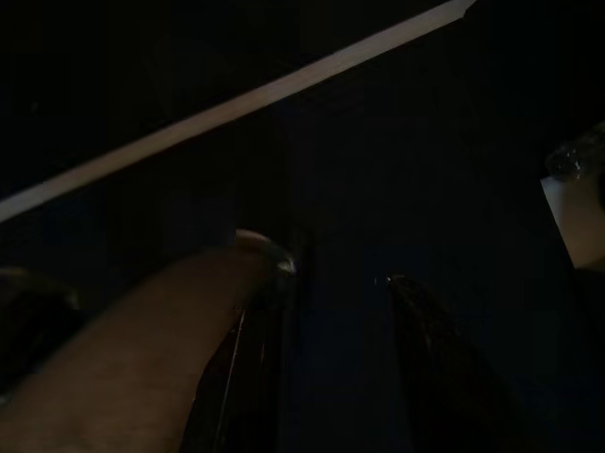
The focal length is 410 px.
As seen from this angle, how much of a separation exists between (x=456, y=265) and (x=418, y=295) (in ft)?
1.906

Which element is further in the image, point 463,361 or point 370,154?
point 370,154

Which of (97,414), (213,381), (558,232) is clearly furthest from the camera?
(558,232)

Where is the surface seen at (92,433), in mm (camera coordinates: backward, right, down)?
(-106, -55, 54)

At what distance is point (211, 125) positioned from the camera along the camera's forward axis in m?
0.678

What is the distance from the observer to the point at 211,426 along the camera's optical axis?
0.218 ft

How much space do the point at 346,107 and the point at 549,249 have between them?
0.385m

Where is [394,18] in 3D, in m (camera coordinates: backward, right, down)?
(-0.655, 0.150, -0.339)

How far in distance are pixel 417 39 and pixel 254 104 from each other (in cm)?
28.5

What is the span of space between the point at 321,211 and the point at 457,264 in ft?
0.746

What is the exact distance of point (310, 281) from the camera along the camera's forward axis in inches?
25.82

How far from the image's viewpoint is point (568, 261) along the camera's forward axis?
24.29 inches

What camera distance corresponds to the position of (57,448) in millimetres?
113

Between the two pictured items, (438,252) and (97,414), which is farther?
(438,252)

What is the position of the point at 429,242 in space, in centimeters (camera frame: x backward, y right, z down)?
(-64.1, 20.1, 2.4)

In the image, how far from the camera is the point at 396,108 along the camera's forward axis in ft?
2.141

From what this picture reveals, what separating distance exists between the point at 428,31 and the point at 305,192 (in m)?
0.327

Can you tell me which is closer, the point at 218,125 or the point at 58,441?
the point at 58,441

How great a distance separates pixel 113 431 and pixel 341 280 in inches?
21.32

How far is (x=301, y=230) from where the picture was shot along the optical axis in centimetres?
66.1

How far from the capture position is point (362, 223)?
0.640m

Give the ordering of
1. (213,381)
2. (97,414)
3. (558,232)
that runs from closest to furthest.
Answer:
(213,381), (97,414), (558,232)

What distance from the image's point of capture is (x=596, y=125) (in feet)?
1.997
